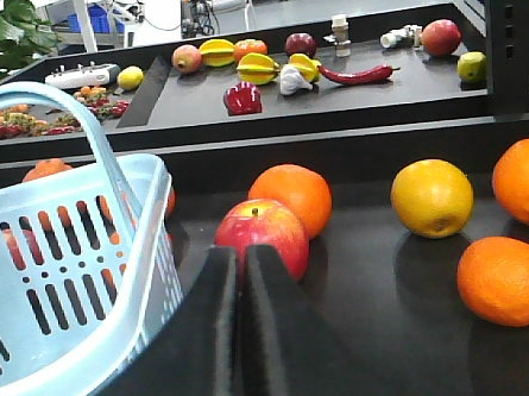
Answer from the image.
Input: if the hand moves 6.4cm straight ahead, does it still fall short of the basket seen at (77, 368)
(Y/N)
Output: Y
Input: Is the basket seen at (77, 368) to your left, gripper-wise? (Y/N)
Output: Y
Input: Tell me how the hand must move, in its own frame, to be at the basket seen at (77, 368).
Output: left: 7.2cm, down: 12.0cm, forward: 11.6cm
